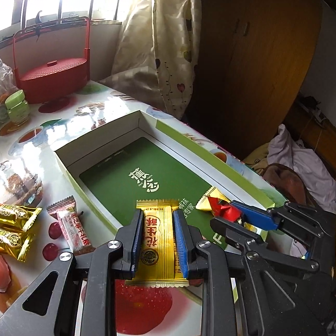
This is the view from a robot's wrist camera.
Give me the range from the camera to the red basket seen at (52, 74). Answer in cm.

25.3cm, roughly.

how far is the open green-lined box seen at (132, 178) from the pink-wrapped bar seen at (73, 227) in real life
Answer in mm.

Roughly 95mm.

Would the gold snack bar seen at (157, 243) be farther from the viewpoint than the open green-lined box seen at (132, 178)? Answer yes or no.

no

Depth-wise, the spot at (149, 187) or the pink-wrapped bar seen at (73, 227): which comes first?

Should be the pink-wrapped bar seen at (73, 227).

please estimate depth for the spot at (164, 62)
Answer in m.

I'd say 0.538m.

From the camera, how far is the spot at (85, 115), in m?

Close to 0.269m.

